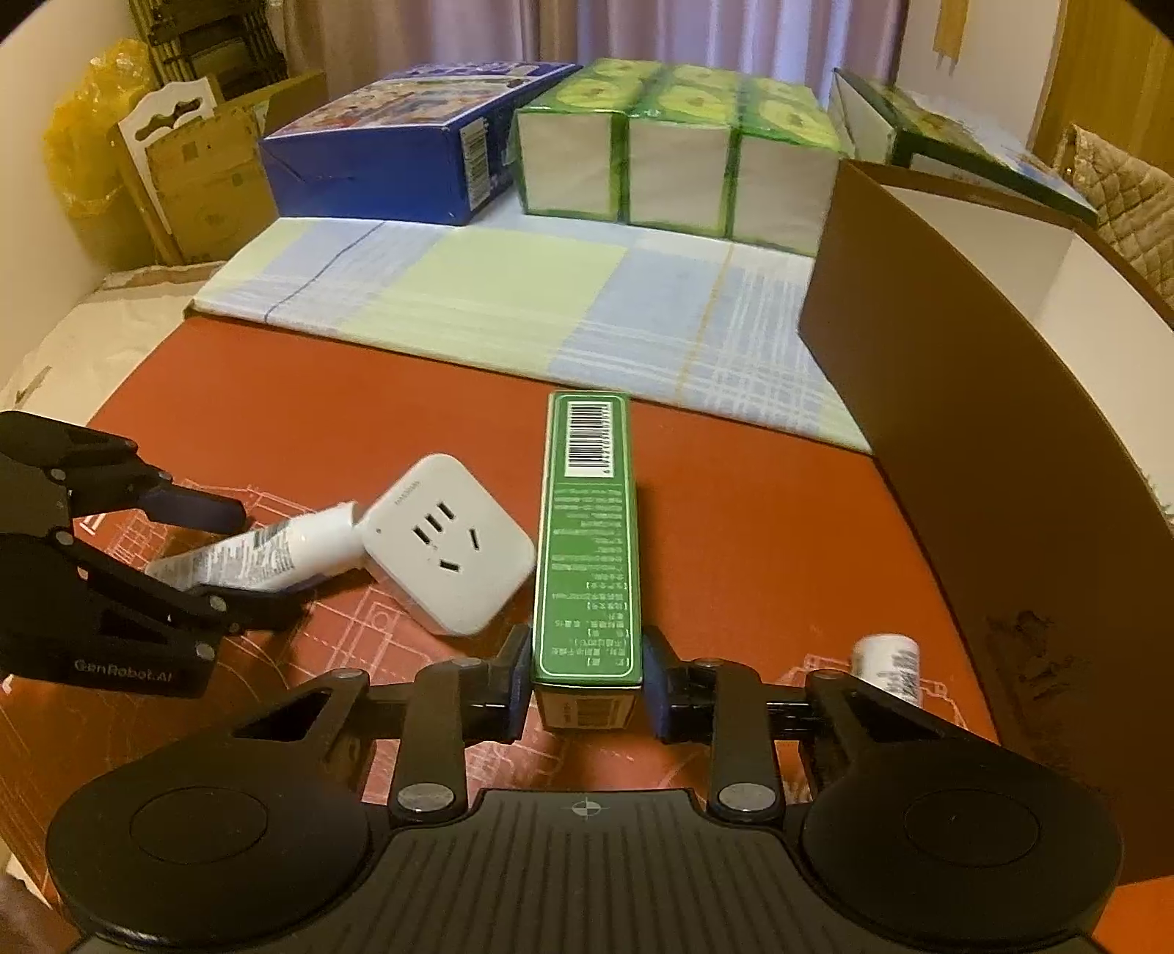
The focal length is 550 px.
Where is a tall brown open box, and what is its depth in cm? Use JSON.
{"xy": [1028, 412], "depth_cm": 14.4}
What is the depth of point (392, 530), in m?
0.177
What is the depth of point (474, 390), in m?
0.286
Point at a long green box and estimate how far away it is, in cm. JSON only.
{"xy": [588, 544], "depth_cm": 14.5}
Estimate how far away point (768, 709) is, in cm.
8.4
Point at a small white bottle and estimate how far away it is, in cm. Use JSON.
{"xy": [892, 665], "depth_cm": 16.9}
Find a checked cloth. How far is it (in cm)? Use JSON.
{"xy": [514, 301], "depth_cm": 32.8}
